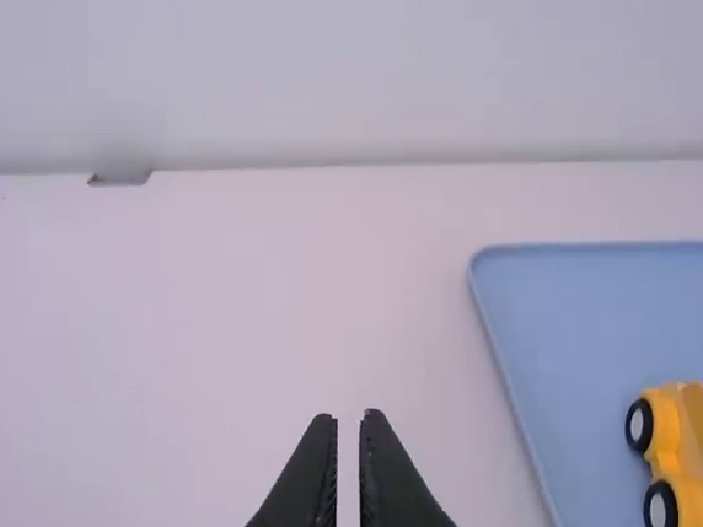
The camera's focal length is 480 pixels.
Operator: How far from the camera would you say the wheel near (639, 423) is?
Robot: 26.2 cm
Operator: Please tell me whether the spot at (588, 376) or the spot at (634, 160) is farther from the camera.
Robot: the spot at (634, 160)
Operator: Depth to the spot at (143, 462), please.
Robot: 26.7 cm
Operator: distance camera the spot at (359, 371)
Robot: 31.7 cm
Operator: From the camera, how far is the spot at (352, 403)?
Robot: 29.7 cm
Operator: Where along the depth axis is the spot at (438, 337), counting from the camera?
Robot: 34.1 cm
Operator: please estimate depth for the spot at (626, 340)
Robot: 33.4 cm
